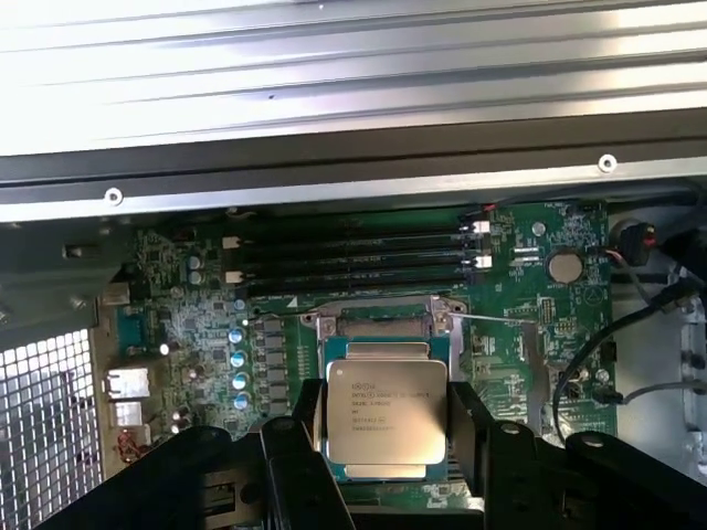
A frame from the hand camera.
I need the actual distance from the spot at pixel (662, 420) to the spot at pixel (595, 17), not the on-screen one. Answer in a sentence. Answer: A string stretched from the spot at pixel (662, 420) to the spot at pixel (595, 17) would measure 0.274 metres.
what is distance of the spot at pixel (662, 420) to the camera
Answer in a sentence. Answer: From the viewpoint of this photo, the spot at pixel (662, 420) is 0.289 metres away.
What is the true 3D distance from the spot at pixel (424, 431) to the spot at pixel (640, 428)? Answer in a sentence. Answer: The estimated distance from the spot at pixel (640, 428) to the spot at pixel (424, 431) is 0.236 metres.
